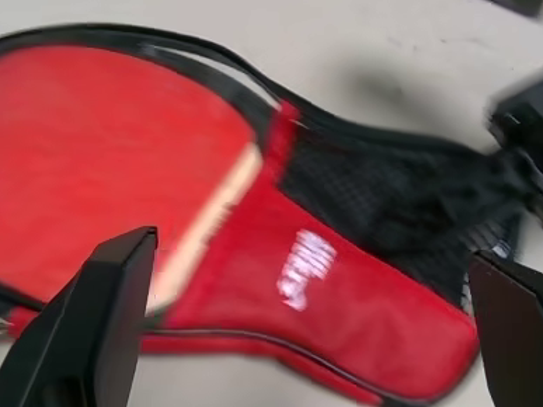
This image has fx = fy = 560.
- Which has the larger distance to the camera, point column 215, row 148 or point column 246, row 354?
- Point column 215, row 148 is further away.
- Need depth of the ping-pong paddle at column 56, row 178 from the camera.
- I'd say 261 mm.
- closest to cam between point column 14, row 155 and point column 264, row 79?
- Point column 14, row 155, I think.
- Point column 215, row 148 and point column 82, row 183: distance?
- Somewhere around 68 mm.
- I'm wondering how far the ping-pong paddle at column 56, row 178 is from point column 215, row 141.
- I'd say 80 mm.
- How far does point column 264, row 79 sit from point column 246, row 354?
- Best guess: 163 mm.
